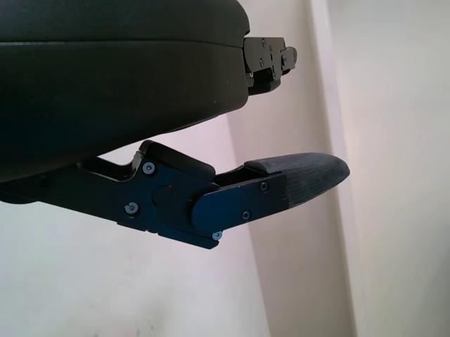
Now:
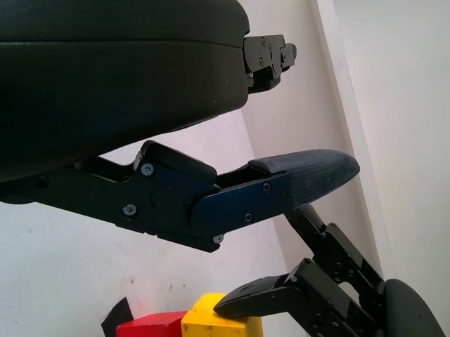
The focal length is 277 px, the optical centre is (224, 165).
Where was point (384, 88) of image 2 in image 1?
[372, 114]
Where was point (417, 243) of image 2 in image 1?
[390, 266]
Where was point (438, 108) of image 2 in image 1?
[422, 139]
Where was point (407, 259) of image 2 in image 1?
[380, 280]
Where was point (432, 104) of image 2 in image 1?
[417, 135]
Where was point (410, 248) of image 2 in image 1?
[383, 271]
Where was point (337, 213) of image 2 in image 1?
[317, 234]
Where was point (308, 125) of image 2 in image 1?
[295, 145]
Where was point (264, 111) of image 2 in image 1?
[251, 127]
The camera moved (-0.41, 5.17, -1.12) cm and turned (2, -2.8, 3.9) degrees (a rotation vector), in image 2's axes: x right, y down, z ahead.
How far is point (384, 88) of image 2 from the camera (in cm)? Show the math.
Match in image 1: (372, 114)
Lens distortion: small
Without the rotation = (372, 114) rotated by (-2, 2.8, -3.9) degrees = (385, 112)
Parallax in y = 112 - 88 = 24 px
Pixels from centre = 112 - 165 = -53 px
Depth = (focal length * move down - pixels from centre * move ahead) / parallax = (277 * 5.17 - (-53) * (-1.12)) / 24 = (1432.09 - 59.36) / 24 = 1372.73 / 24 = 57.2 cm
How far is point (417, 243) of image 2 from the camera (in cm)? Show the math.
Match in image 1: (390, 266)
Lens distortion: small
Without the rotation = (390, 266) rotated by (-2, 2.8, -3.9) degrees = (419, 268)
Parallax in y = 268 - 243 = 25 px
Pixels from centre = 268 - 165 = 103 px
Depth = (focal length * move down - pixels from centre * move ahead) / parallax = (277 * 5.17 - 103 * (-1.12)) / 25 = (1432.09 - (-115.36)) / 25 = 1547.45 / 25 = 61.9 cm
